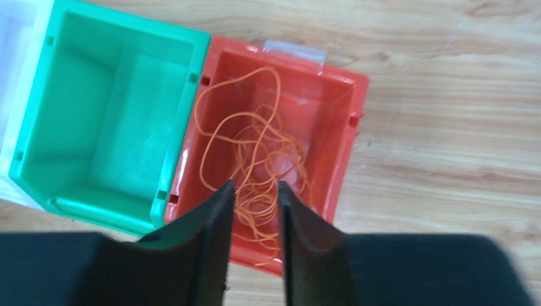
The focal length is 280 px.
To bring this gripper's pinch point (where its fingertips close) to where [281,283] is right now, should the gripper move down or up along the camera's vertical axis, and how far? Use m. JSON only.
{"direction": "down", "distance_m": 0.114}

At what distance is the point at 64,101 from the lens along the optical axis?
223 millimetres

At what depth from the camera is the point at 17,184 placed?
21.0 centimetres

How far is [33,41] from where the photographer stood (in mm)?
203

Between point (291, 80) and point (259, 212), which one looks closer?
point (291, 80)

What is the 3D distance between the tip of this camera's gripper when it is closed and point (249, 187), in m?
0.12

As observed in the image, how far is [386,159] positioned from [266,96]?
0.14m

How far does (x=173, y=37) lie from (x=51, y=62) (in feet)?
0.30

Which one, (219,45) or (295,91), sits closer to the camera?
(219,45)

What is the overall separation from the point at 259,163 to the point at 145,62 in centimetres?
15.5

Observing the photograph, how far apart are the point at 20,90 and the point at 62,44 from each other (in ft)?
0.15

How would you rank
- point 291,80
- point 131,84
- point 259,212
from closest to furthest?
point 291,80 < point 259,212 < point 131,84

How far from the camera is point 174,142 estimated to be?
0.20m

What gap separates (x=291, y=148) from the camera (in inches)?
10.73

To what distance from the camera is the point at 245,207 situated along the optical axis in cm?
26.8

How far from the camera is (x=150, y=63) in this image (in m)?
0.28

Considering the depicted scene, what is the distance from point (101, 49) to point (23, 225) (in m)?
0.20

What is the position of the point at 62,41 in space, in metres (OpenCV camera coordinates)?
(-0.156, -0.084, 0.206)

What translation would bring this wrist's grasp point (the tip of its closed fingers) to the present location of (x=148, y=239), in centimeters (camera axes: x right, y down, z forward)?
(-2.5, 0.3, -7.8)

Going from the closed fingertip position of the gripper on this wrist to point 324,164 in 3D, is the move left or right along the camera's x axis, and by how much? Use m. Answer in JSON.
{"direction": "right", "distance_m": 0.053}

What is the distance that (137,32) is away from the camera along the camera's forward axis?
206mm

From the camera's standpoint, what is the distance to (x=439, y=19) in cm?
27.2

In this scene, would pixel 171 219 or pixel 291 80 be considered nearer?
pixel 171 219

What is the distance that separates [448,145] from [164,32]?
0.913 feet

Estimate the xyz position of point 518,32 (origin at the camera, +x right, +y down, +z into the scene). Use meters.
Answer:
(0.248, -0.117, 0.269)

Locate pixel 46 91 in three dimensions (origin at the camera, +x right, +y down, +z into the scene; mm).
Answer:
(-166, -45, 204)

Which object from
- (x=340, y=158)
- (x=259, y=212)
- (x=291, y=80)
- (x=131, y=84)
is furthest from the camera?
(x=131, y=84)
